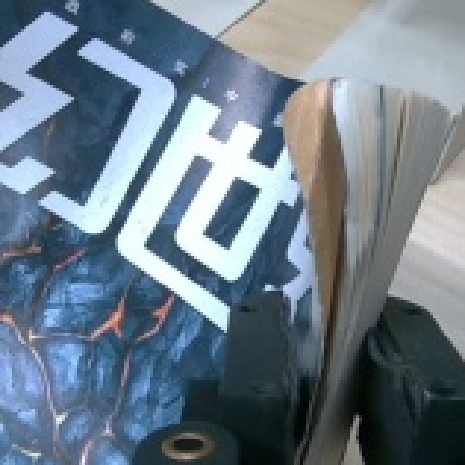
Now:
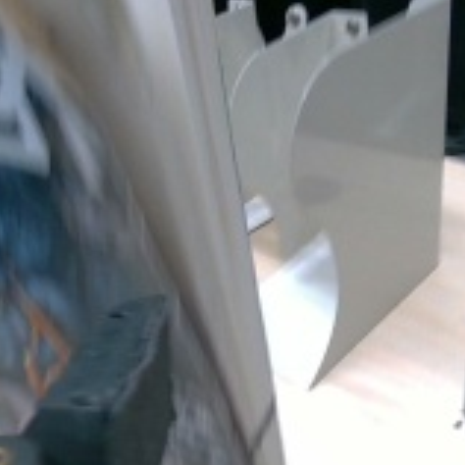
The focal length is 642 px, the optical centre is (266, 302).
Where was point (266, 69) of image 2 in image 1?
out of view
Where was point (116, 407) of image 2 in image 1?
on the gripper
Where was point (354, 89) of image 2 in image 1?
out of view
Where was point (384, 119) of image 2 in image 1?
out of view
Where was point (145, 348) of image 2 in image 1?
on the gripper
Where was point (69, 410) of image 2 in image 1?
on the gripper
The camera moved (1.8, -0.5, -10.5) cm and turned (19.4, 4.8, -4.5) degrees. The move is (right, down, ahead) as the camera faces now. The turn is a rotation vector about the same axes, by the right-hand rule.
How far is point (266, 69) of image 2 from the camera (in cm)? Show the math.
In image 1: out of view, so can't triangulate
Estimated depth ≈ 35.0 cm
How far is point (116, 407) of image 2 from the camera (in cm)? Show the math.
In image 1: it moves with the camera, so can't triangulate
Estimated depth ≈ 6.8 cm
